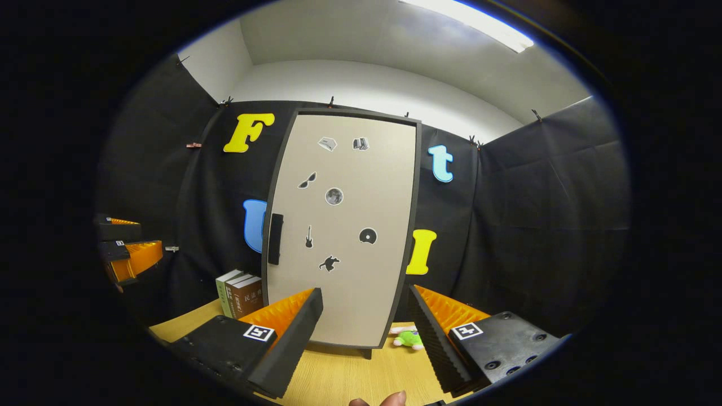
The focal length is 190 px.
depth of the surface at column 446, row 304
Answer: approx. 10.4 centimetres
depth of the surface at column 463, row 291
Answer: approx. 80.0 centimetres
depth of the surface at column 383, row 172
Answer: approx. 46.2 centimetres
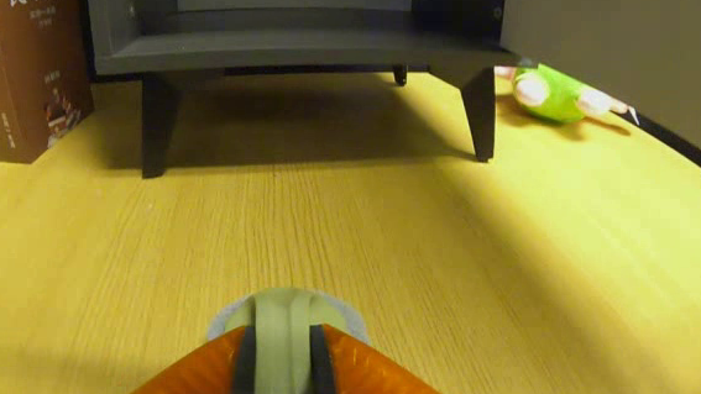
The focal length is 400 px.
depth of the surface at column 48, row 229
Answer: approx. 25.3 centimetres
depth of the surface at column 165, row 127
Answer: approx. 32.1 centimetres
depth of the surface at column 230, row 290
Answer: approx. 23.5 centimetres
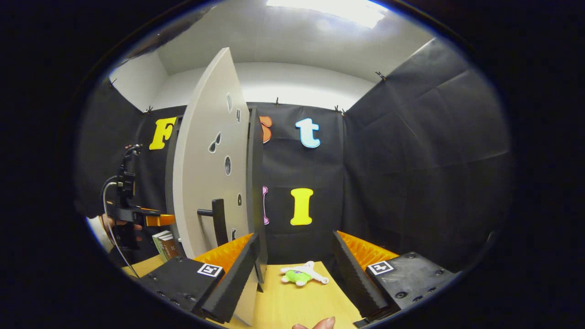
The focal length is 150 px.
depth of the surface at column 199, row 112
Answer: approx. 15.7 centimetres
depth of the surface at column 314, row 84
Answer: approx. 133.7 centimetres
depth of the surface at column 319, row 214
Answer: approx. 101.9 centimetres
